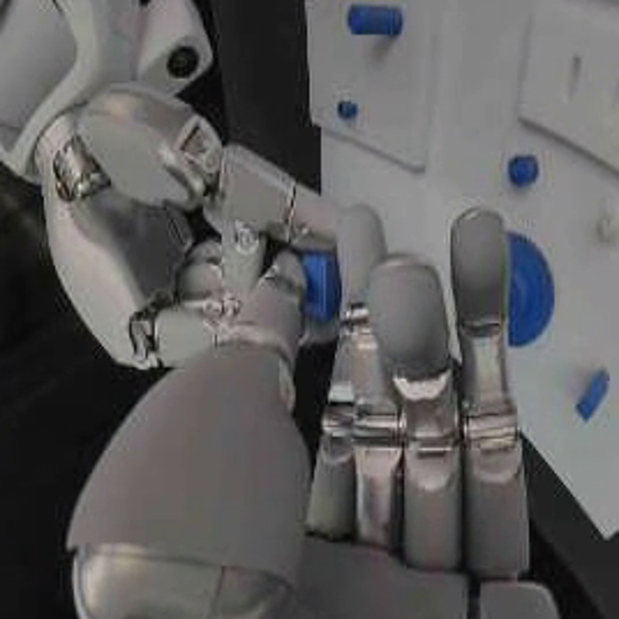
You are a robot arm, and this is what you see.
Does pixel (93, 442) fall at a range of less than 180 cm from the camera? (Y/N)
Y.
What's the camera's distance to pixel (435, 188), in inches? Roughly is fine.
9 in.
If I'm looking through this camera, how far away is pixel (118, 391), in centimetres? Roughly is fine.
85 cm.
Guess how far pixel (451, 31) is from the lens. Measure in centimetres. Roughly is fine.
16 cm.
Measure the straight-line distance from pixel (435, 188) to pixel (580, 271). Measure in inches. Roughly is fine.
4 in.
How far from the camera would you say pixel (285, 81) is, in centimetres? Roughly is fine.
36 cm.
